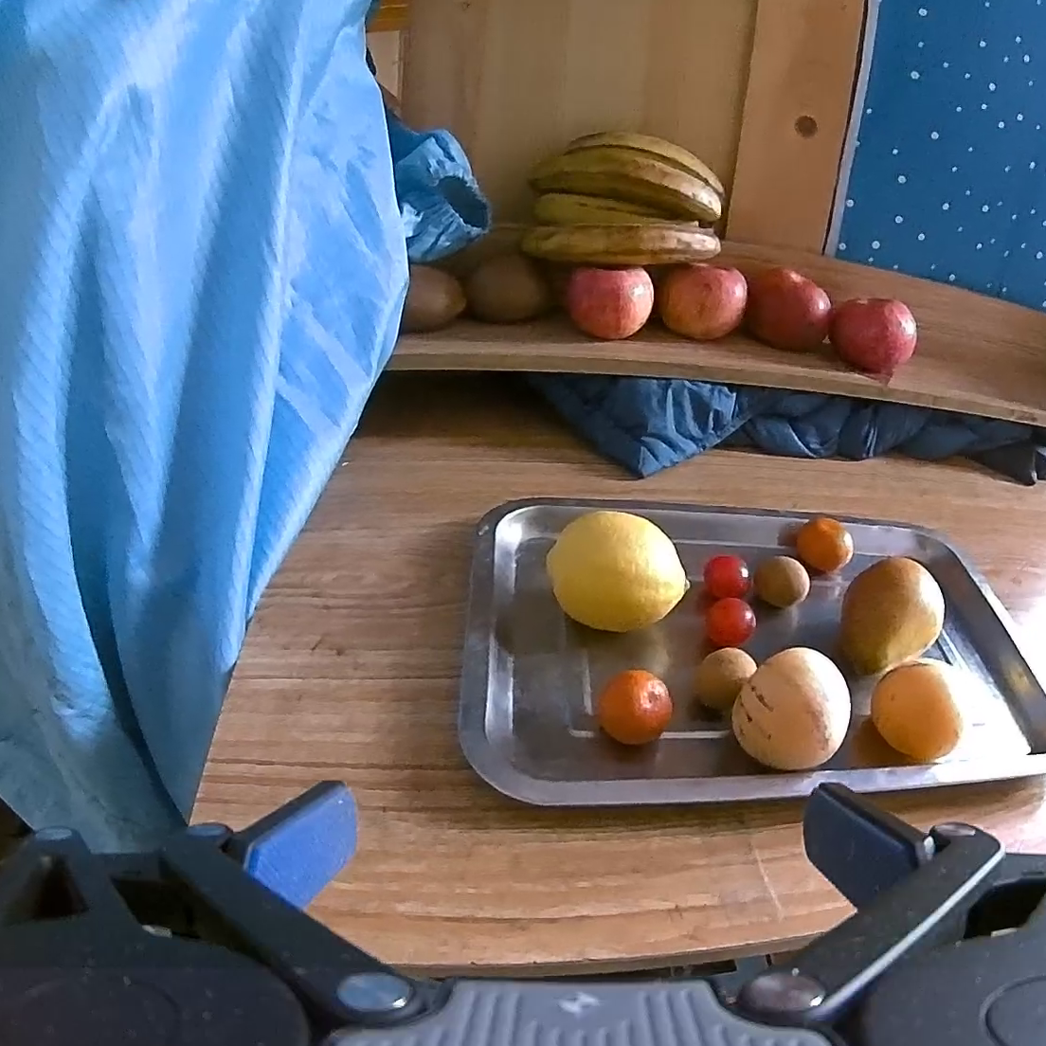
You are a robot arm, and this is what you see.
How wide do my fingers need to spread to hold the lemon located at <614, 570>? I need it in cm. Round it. 6
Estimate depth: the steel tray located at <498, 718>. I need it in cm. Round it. 29
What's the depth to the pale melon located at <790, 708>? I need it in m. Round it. 0.26
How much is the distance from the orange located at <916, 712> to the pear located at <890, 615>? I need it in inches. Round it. 2
